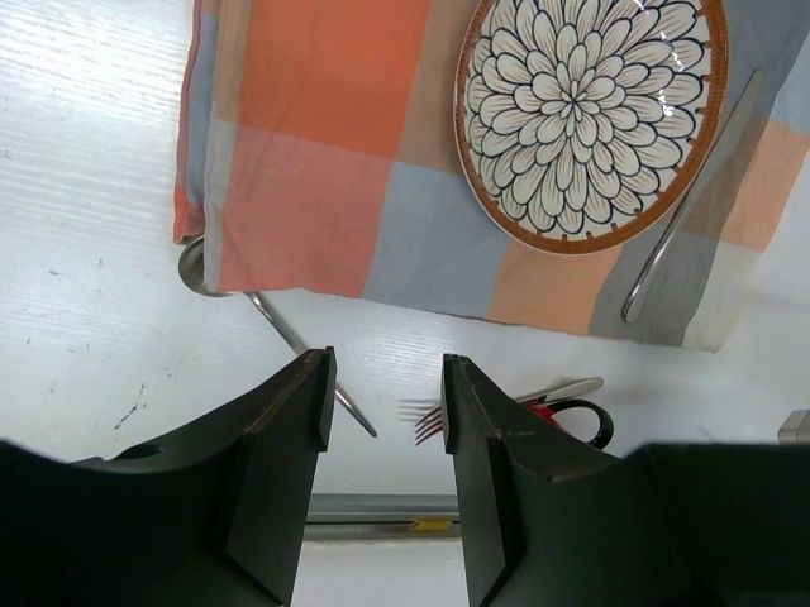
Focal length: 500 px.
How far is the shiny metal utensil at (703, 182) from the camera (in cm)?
39.1
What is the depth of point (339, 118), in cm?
30.4
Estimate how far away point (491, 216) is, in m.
0.33
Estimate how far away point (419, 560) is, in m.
0.47
